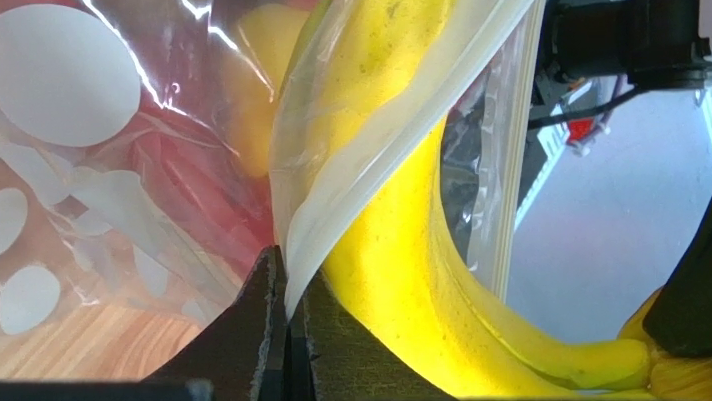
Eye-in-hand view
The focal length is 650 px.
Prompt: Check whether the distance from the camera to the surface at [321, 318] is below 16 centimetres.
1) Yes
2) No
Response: 1

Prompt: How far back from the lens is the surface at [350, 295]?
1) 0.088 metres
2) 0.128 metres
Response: 2

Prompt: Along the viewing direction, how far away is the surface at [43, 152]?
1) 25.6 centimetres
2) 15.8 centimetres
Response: 1

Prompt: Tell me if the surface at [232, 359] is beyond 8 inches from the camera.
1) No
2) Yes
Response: 1

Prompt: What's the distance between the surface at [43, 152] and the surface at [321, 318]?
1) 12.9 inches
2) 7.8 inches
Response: 2

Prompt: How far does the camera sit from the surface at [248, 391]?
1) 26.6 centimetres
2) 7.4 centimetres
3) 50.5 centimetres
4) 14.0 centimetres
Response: 2

